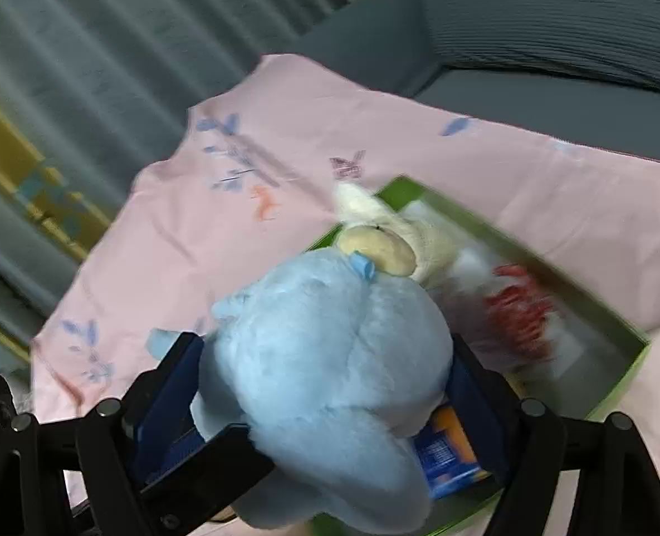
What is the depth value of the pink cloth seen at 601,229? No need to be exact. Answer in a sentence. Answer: Measured from the camera, the pink cloth seen at 601,229 is 9 in away.
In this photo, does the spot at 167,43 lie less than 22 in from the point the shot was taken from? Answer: No.
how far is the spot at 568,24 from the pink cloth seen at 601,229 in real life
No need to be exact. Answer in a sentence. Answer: Going straight from the pink cloth seen at 601,229 to the spot at 568,24 covers 12 in.
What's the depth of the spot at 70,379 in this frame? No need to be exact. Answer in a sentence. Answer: The photo places the spot at 70,379 at a depth of 25 in.
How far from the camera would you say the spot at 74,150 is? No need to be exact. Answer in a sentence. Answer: The spot at 74,150 is at a depth of 31 in.
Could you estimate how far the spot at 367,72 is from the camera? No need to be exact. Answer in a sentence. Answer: The distance from the camera to the spot at 367,72 is 23 in.
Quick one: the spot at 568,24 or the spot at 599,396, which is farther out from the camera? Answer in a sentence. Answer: Between the spot at 599,396 and the spot at 568,24, the greater distance from the camera belongs to the spot at 568,24.
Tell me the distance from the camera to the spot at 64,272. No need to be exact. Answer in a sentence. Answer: The scene depth at the spot at 64,272 is 37 in.
